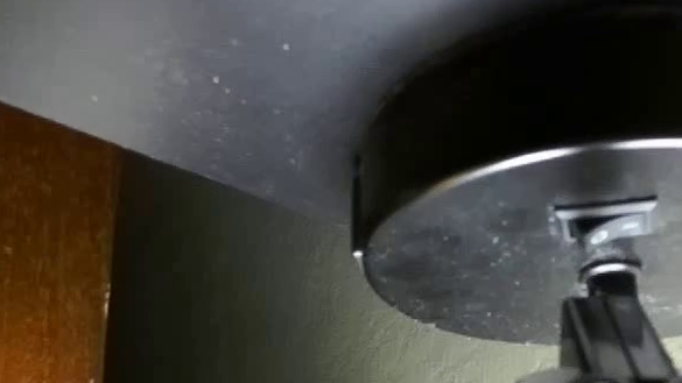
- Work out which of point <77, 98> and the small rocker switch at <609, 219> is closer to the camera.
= small rocker switch at <609, 219>
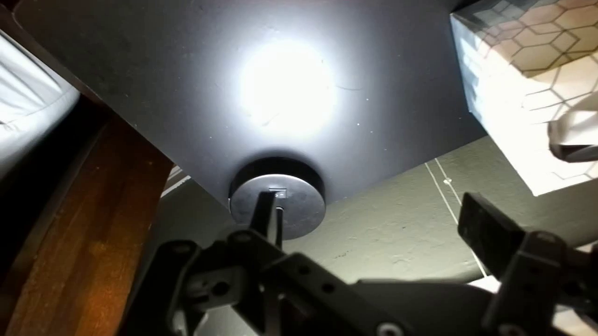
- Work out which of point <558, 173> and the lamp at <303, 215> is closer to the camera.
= point <558, 173>
